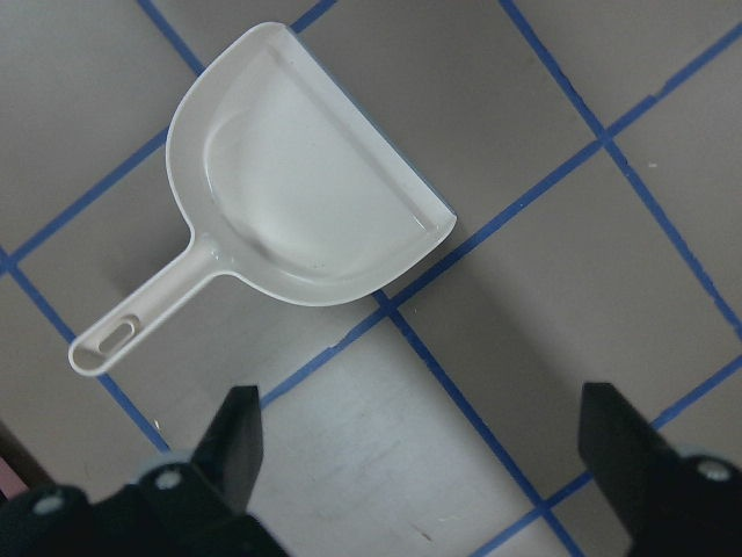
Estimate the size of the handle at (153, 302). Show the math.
Actual size ≈ 15.7 cm
Edges: (74, 369), (217, 249)
Apparent size = √((217 - 74)² + (369 - 249)²) = 187 px
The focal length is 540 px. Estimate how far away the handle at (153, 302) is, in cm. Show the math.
Distance from the camera = focal length × actual size / apparent size = 540 × 15.7 / 187 = 45.3 cm
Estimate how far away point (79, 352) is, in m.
0.447
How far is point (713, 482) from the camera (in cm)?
9.6
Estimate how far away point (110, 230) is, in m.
0.465
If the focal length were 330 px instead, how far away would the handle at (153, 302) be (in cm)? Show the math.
Distance from the camera = focal length × actual size / apparent size = 330 × 15.7 / 187 = 27.7 cm
